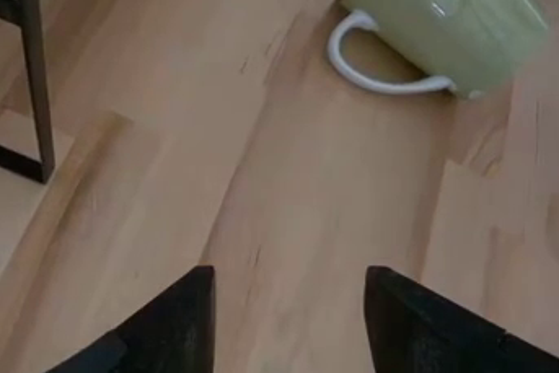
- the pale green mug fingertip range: 0.289 m
